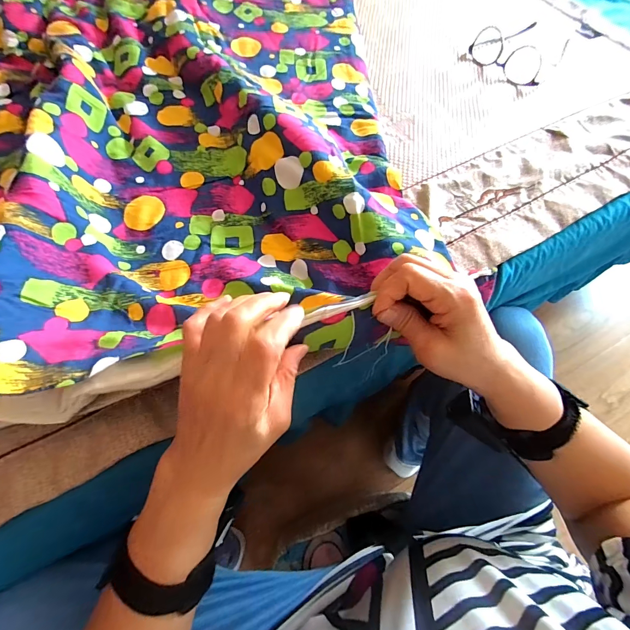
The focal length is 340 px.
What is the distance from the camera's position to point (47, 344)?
25.8cm

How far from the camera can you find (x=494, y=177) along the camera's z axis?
0.444 meters

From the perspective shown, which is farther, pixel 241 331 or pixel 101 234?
pixel 101 234

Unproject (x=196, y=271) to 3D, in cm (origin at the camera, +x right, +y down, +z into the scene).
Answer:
(-11.6, -4.2, 33.3)

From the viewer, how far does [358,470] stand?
81.8 cm

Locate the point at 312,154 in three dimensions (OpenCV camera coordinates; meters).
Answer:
(-0.003, -0.168, 0.359)

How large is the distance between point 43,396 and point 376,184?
1.234 ft

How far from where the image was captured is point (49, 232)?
1.039 feet

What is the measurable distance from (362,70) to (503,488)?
61.1 centimetres

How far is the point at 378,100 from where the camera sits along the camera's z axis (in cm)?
52.4

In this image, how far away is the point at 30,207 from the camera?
1.032 feet

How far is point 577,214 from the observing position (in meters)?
0.407

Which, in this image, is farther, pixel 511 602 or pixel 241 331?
pixel 511 602

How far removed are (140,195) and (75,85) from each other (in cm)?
17.4

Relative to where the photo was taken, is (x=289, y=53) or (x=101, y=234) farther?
(x=289, y=53)

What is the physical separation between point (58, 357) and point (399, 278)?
25.7 centimetres

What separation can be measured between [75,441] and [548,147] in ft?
2.123

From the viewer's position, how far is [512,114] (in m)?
0.520

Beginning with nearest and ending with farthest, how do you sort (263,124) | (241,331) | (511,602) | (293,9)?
(241,331)
(511,602)
(263,124)
(293,9)

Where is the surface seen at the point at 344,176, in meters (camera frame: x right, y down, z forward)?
(0.030, -0.141, 0.347)

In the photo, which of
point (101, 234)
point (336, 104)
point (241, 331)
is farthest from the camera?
point (336, 104)

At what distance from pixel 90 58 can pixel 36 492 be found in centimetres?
57.2

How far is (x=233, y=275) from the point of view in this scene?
0.322 m
